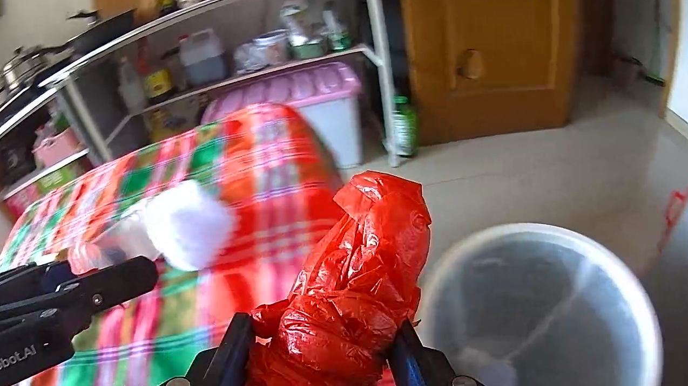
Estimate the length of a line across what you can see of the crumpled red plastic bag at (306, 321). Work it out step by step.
Actual span ≈ 4.5 cm
Edges: (263, 304), (386, 352)
Span in the image = √((386 - 263)² + (352 - 304)²) = 132 px
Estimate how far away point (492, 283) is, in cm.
32.6
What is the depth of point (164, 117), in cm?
126.1
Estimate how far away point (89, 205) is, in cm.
41.3
